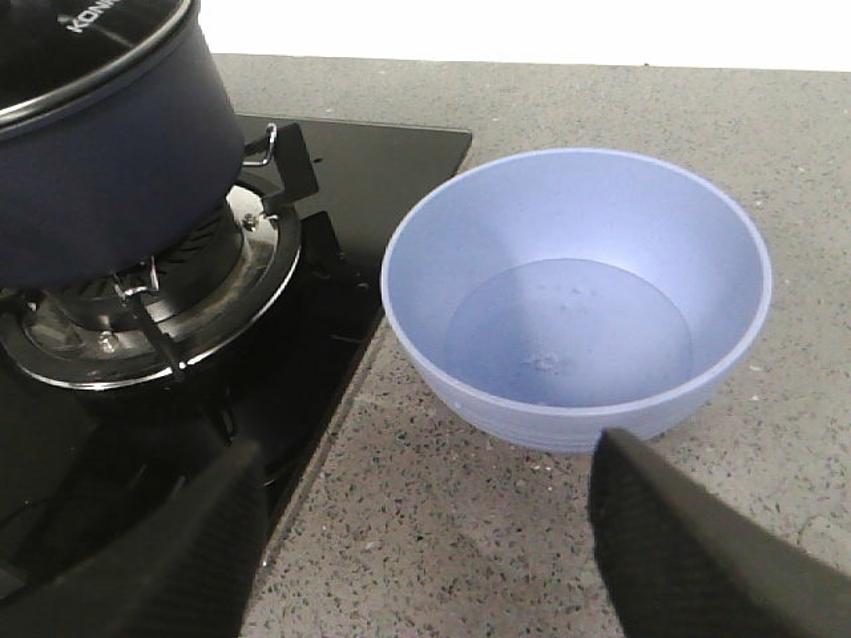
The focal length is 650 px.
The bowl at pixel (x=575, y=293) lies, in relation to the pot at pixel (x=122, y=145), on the right side of it in the image.
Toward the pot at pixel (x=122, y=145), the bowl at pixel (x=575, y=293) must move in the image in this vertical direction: up.
